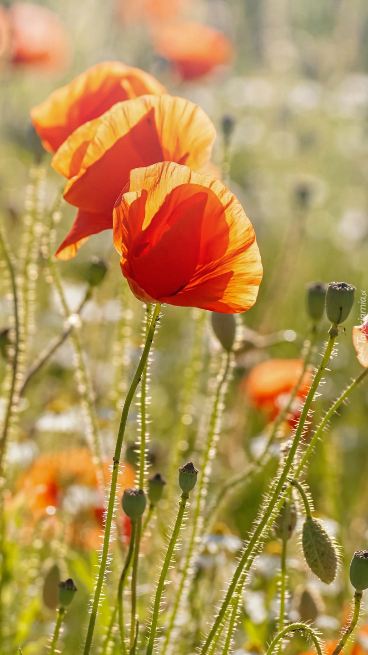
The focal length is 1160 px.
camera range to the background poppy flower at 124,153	34.8 centimeters.
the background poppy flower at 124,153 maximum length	6.1 centimeters.
